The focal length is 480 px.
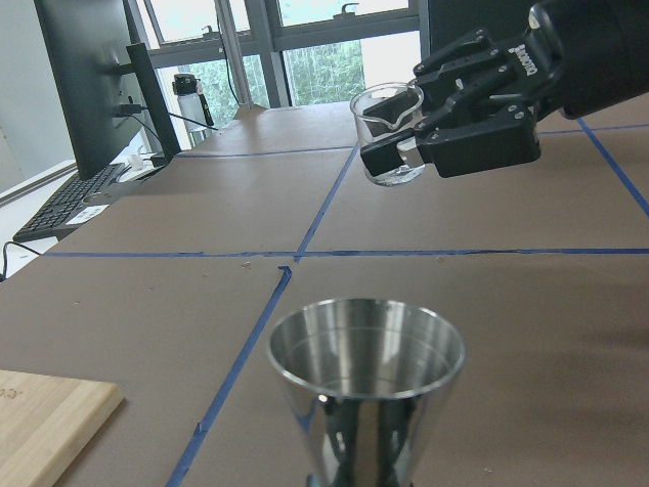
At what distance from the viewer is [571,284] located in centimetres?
44.8

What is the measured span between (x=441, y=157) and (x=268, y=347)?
0.136m

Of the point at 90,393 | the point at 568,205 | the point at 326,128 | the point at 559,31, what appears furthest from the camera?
the point at 326,128

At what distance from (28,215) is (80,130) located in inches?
17.91

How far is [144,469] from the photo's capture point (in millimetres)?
339

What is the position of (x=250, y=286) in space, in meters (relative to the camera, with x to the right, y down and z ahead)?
(-0.083, 0.049, 0.533)

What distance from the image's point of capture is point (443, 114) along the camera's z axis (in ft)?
0.866

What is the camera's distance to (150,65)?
1033 millimetres

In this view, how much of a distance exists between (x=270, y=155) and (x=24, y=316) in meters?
0.540

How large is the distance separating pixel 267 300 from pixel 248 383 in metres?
0.118

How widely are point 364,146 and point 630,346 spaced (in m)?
0.269

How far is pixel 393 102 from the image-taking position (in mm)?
285

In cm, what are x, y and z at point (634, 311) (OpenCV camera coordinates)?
(26.4, 5.8, 40.4)

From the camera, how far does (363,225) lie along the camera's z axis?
621mm

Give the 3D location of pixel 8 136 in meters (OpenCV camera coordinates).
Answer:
(-1.312, -0.445, 1.973)

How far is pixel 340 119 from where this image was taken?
111.9 cm

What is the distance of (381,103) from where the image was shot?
28.7 cm

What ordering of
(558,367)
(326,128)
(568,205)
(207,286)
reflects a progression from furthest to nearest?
(326,128), (568,205), (207,286), (558,367)

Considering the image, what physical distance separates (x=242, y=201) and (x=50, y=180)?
91.3 cm

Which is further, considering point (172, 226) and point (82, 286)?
point (172, 226)

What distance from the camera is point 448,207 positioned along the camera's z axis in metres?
0.631

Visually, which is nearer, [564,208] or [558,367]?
[558,367]
